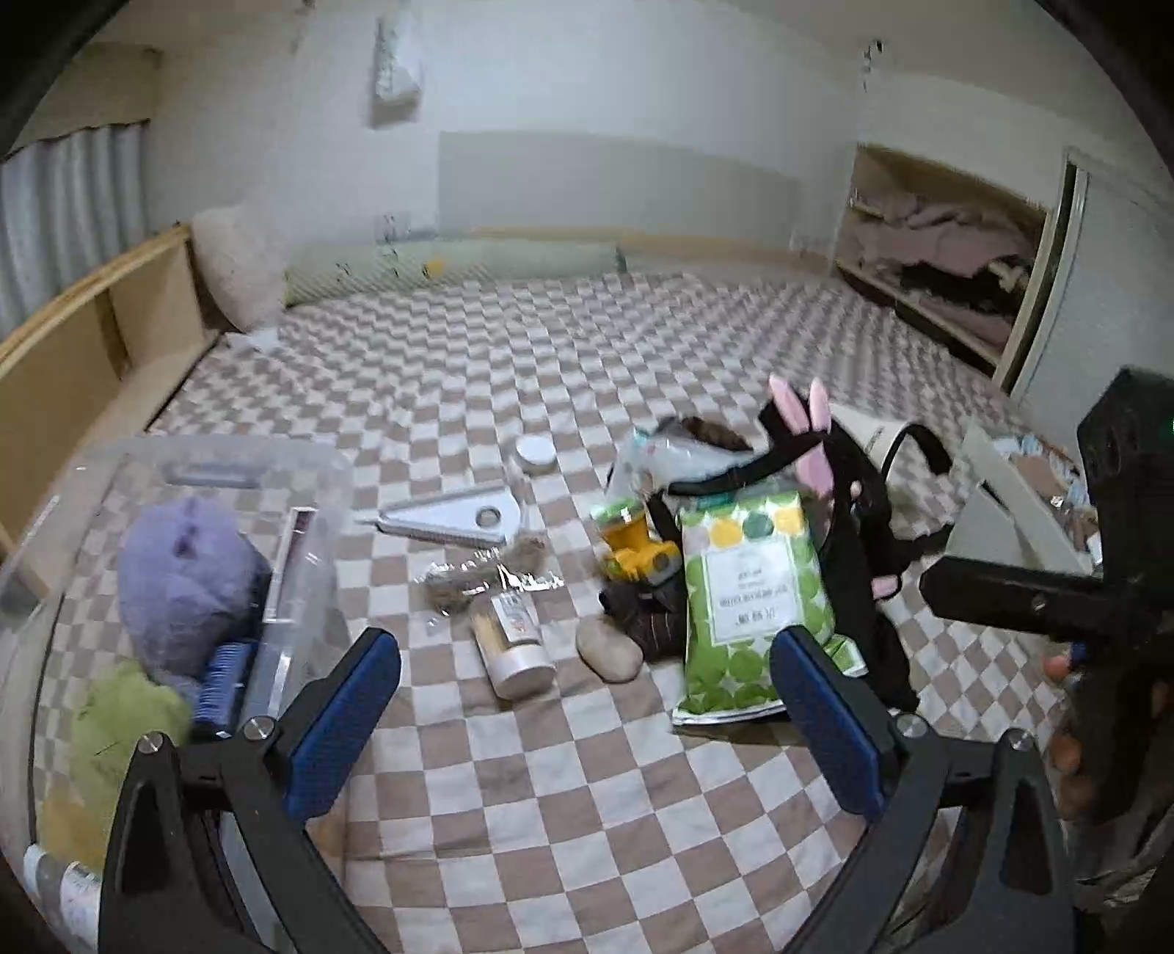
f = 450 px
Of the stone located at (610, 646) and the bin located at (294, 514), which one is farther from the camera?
the stone

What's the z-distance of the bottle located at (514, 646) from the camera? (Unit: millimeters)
about 325 millimeters

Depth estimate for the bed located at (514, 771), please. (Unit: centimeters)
about 28.4 centimeters

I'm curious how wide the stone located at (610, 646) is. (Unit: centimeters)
about 4.0 centimeters

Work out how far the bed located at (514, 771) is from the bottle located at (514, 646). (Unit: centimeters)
about 9.7 centimeters

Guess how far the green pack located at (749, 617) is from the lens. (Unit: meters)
about 0.307 meters

